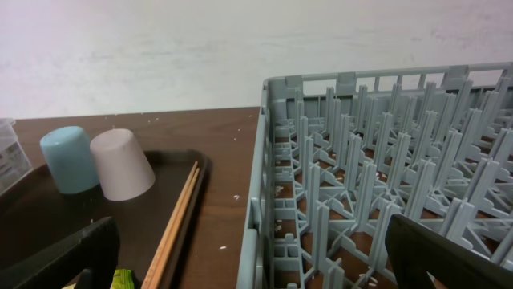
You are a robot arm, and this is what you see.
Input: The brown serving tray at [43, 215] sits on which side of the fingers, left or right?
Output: left
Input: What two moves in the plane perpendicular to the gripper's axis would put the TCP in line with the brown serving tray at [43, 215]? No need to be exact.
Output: left 29 cm / down 17 cm
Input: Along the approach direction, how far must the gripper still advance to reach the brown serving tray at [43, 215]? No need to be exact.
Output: about 21 cm
